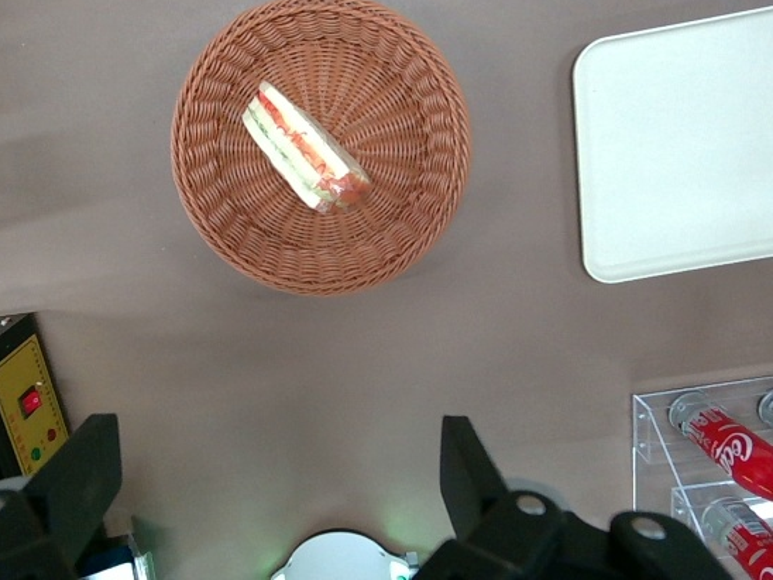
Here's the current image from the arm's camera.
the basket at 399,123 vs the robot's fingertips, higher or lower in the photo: Higher.
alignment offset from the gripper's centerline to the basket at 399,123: Right 9 centimeters, up 11 centimeters.
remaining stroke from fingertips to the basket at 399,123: 43 centimeters.
